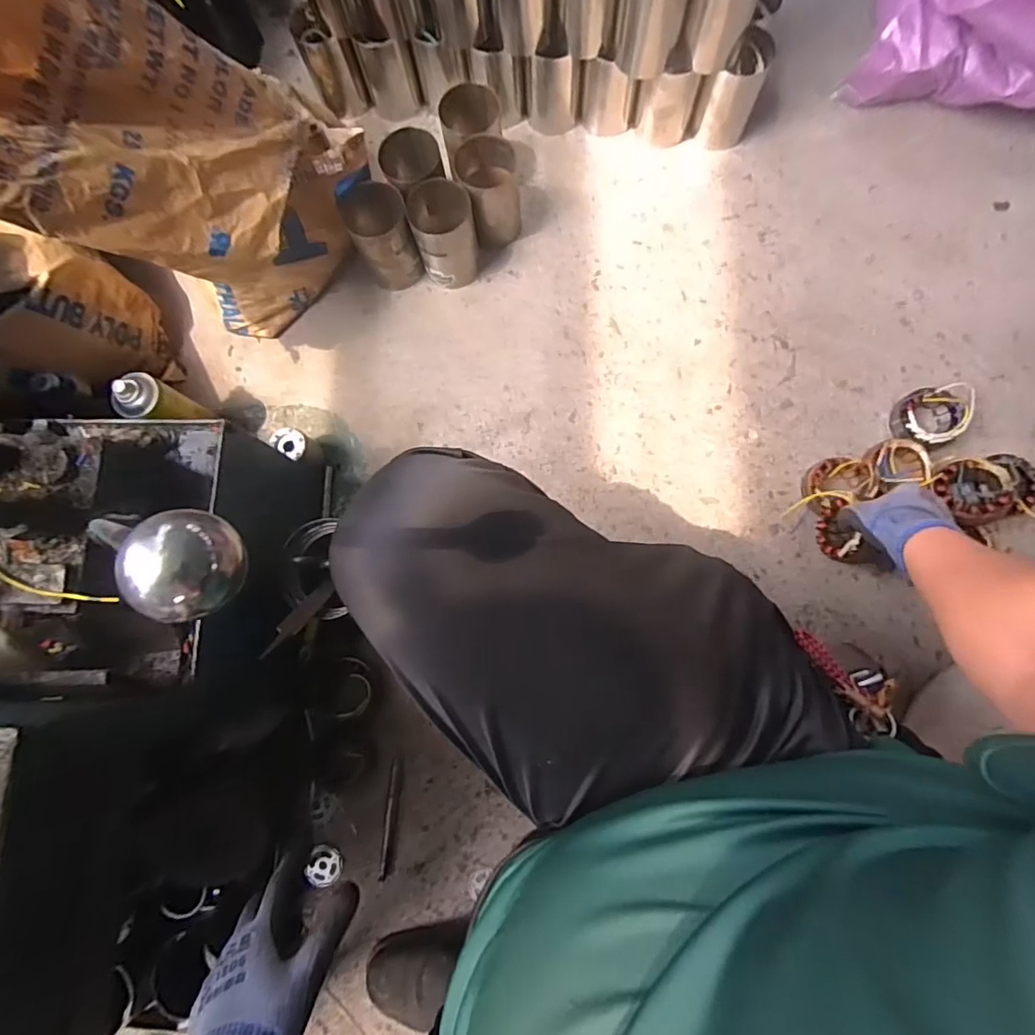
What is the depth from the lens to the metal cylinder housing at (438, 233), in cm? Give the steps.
Edge pixels: (432, 178), (451, 289)
Physical size across the line of sight ≈ 17.4 cm
Size in pixels = √((451 - 432)² + (289 - 178)²) = 113 px
Focal length ≈ 540 px
Distance from the camera = focal length · physical size / size in pixels = 540 · 17.4 / 113 = 83.2 cm
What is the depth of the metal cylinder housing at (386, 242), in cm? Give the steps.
Edge pixels: (362, 181), (404, 289)
Physical size across the line of sight ≈ 17.9 cm
Size in pixels = √((404 - 362)² + (289 - 181)²) = 116 px
Distance from the camera = focal length · physical size / size in pixels = 540 · 17.9 / 116 = 83.3 cm
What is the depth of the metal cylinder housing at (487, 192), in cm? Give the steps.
Edge pixels: (473, 136), (514, 240)
Physical size across the line of sight ≈ 17.3 cm
Size in pixels = √((514 - 473)² + (240 - 136)²) = 112 px
Distance from the camera = focal length · physical size / size in pixels = 540 · 17.3 / 112 = 83.4 cm
